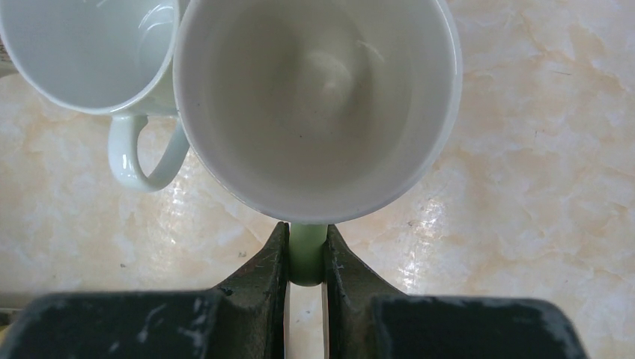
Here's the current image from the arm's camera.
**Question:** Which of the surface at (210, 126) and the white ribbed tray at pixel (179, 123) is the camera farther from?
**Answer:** Not in frame.

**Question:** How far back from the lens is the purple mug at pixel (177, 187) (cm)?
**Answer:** No purple mug visible.

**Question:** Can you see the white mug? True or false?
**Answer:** True.

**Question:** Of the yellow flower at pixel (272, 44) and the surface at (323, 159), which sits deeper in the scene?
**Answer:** Not found.

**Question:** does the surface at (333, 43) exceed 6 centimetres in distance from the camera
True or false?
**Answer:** True.

